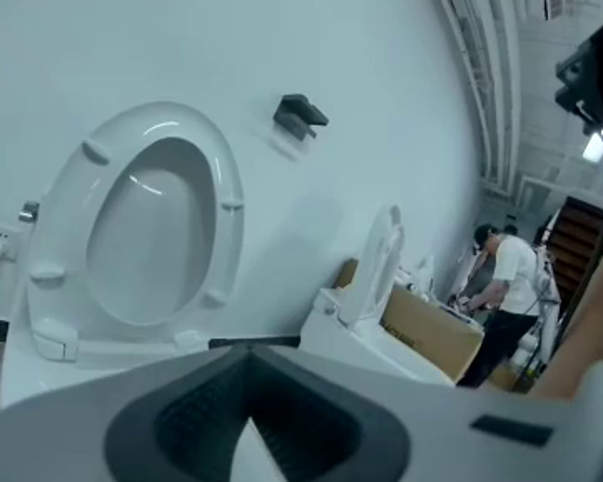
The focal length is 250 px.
viewer distance to the spot at pixel [461, 92] (cm):
205
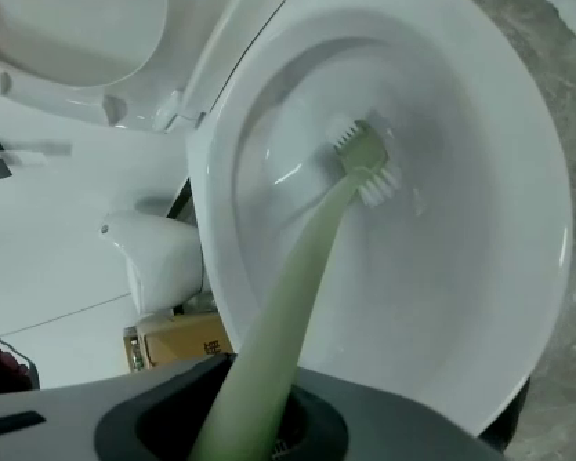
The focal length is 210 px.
viewer distance to the spot at pixel [109, 84] (cm):
17
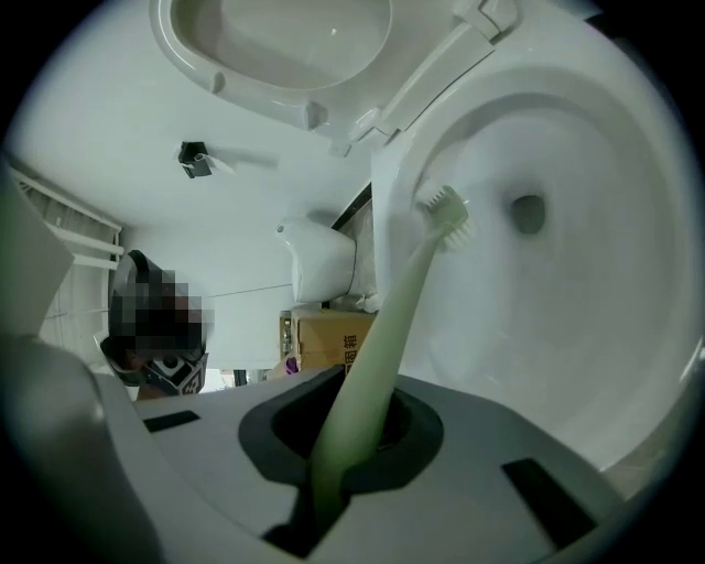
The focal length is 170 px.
viewer distance to the spot at pixel [223, 260] (cm):
149
